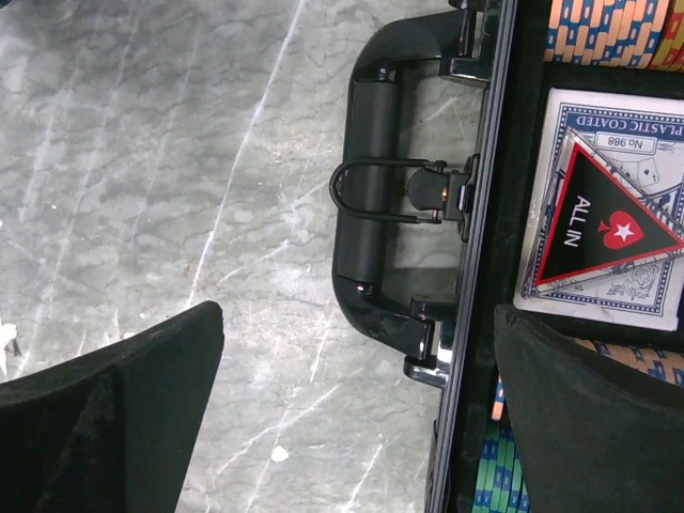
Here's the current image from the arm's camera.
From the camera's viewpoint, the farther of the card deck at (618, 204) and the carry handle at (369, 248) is the carry handle.
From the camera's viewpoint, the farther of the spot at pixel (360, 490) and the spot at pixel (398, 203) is the spot at pixel (360, 490).
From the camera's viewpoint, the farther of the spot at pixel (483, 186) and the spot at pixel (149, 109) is the spot at pixel (149, 109).
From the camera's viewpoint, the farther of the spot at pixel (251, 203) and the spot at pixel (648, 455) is the spot at pixel (251, 203).
